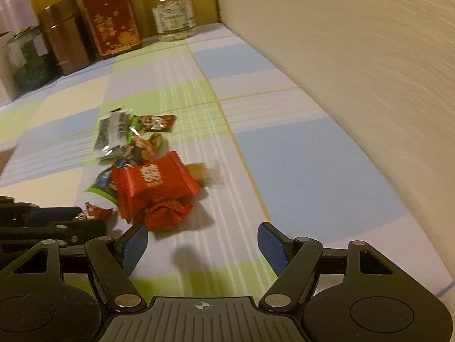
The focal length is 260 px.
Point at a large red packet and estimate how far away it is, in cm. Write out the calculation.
Position in the image: (164, 179)
Edges: (118, 194), (186, 170)
Apparent size = √((186 - 118)² + (194 - 170)²) = 72 px
Actual size ≈ 6.1 cm
Distance = focal length · actual size / apparent size = 260 · 6.1 / 72 = 22.0 cm
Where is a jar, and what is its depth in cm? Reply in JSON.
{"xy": [171, 1], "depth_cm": 51.0}
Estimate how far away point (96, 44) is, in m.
0.544
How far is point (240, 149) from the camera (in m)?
0.256
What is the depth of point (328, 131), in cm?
25.6
